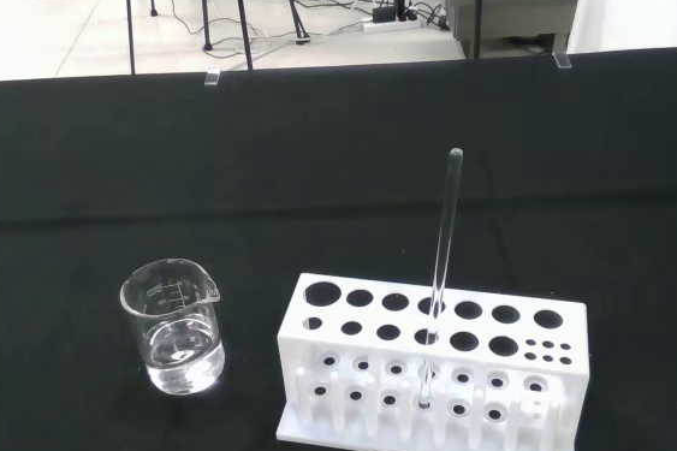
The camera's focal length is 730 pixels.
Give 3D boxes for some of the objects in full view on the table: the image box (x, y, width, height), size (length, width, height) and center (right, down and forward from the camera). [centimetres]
- glass beaker: [120, 259, 105, 135], [6.9, 6.7, 9.8], [-13.2, 8.5, 61.7] cm

